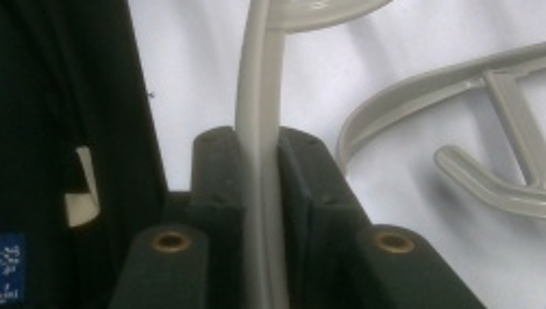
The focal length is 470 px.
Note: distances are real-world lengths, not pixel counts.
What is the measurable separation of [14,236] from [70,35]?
0.14m

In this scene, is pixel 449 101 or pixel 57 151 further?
pixel 57 151

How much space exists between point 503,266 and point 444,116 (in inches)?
2.38

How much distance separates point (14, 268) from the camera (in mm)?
227

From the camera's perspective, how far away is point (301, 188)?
82mm

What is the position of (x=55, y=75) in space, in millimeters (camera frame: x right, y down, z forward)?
(-139, -51, 285)

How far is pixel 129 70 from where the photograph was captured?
266 millimetres

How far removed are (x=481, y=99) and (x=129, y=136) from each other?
17.6 centimetres

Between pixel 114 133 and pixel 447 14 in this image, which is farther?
pixel 114 133

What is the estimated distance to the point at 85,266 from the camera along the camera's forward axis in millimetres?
256

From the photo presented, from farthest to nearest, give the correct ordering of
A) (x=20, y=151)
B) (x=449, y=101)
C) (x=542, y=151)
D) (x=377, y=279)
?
(x=20, y=151) > (x=449, y=101) > (x=542, y=151) > (x=377, y=279)

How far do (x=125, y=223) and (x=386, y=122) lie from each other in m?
0.15

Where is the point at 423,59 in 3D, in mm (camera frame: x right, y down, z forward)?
(64, -41, 212)

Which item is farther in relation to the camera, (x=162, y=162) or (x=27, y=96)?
(x=27, y=96)

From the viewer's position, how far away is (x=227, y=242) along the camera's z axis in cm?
7.6

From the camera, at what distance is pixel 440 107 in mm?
204

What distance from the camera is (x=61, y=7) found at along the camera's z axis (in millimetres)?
307

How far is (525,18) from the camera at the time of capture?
212 millimetres

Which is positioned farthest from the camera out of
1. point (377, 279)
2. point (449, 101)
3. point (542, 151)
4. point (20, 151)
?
point (20, 151)

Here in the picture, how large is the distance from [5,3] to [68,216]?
0.17 m

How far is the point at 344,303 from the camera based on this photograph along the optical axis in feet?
0.24

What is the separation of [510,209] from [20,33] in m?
0.30

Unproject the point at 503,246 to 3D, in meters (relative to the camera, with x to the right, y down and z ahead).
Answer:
(0.083, 0.033, 0.186)
